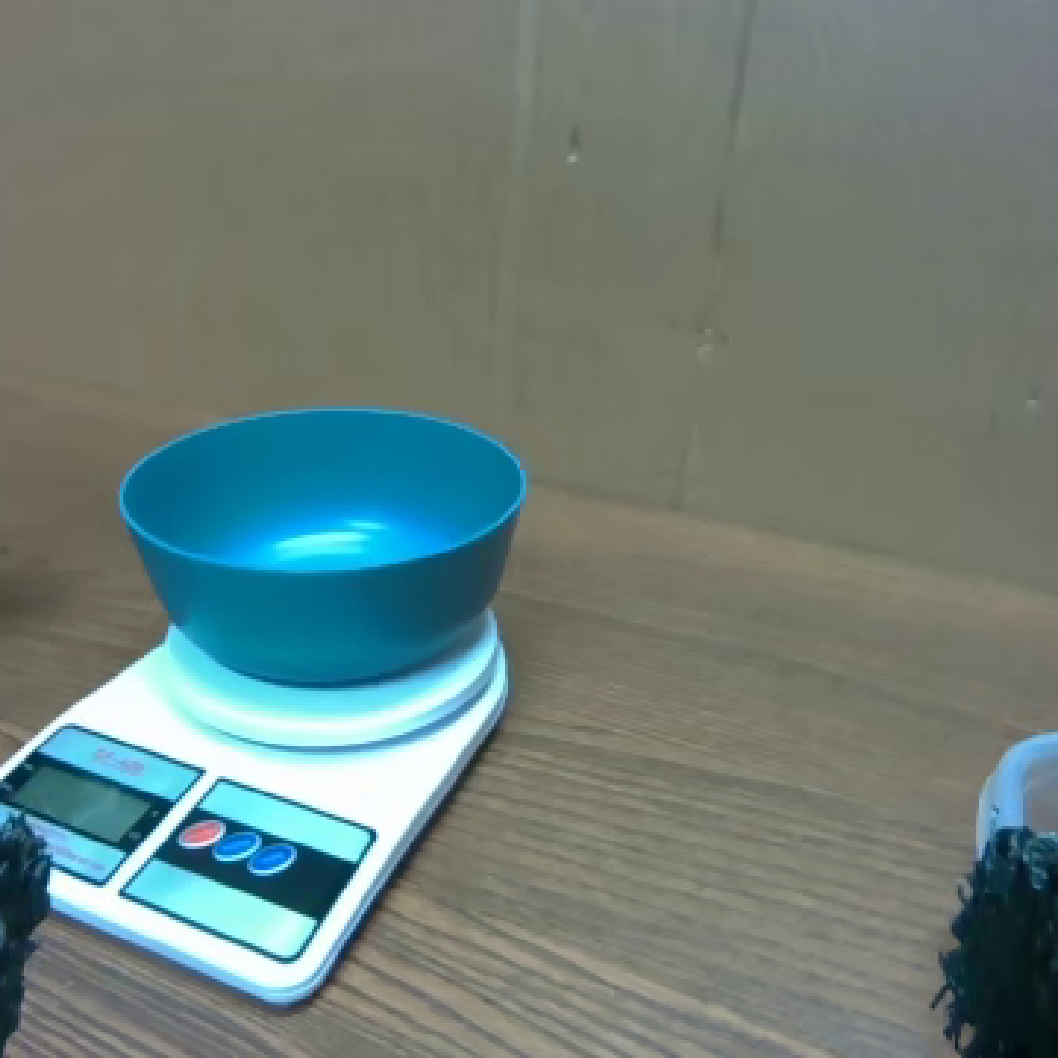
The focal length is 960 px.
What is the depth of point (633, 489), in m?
0.660
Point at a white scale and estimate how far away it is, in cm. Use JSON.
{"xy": [230, 794], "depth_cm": 34.2}
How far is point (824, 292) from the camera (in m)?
0.567
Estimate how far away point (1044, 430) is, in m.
0.545
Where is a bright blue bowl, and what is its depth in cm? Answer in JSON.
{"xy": [321, 518], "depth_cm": 47.7}
